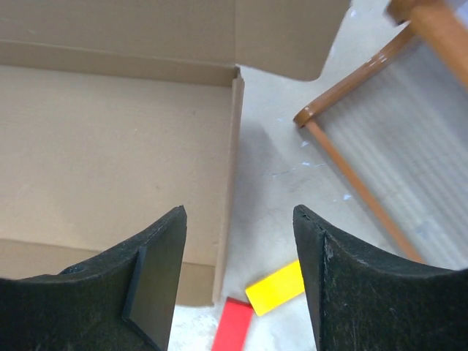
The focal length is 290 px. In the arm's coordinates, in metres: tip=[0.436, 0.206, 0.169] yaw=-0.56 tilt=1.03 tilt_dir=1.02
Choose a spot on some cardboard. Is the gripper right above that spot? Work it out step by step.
Cardboard: pixel (106, 149)
Going straight down, the gripper lands at: (240, 215)
Error right in the picture ≈ -0.137 m
Error up in the picture ≈ 0.066 m
Picture right, in the arm's axes = (cos(yaw), sin(yaw)) = (cos(-0.56), sin(-0.56)) = (0.847, -0.531)
Picture up, in the arm's axes = (-sin(yaw), cos(yaw)) = (0.531, 0.847)
Move = error right × picture right + error up × picture up = -0.137 × (0.847, -0.531) + 0.066 × (0.531, 0.847) = (-0.081, 0.129) m
New position = tip + move = (0.436, 0.206) + (-0.081, 0.129) = (0.355, 0.335) m
Distance to move = √((-0.081)² + 0.129²) = 0.152 m
Lined up (within 0.02 m)? 0.152 ≥ 0.02, so no
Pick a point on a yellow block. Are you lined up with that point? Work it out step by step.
Yellow block: pixel (283, 285)
Going straight down, the gripper lands at: (240, 215)
Error right in the picture ≈ 0.042 m
Error up in the picture ≈ -0.069 m
Picture right, in the arm's axes = (cos(yaw), sin(yaw)) = (cos(-0.56), sin(-0.56)) = (0.847, -0.531)
Picture up, in the arm's axes = (-sin(yaw), cos(yaw)) = (0.531, 0.847)
Move = error right × picture right + error up × picture up = 0.042 × (0.847, -0.531) + (-0.069) × (0.531, 0.847) = (-0.001, -0.081) m
New position = tip + move = (0.436, 0.206) + (-0.001, -0.081) = (0.435, 0.125) m
Distance to move = √((-0.001)² + (-0.081)²) = 0.081 m
Lined up (within 0.02 m)? 0.081 ≥ 0.02, so no
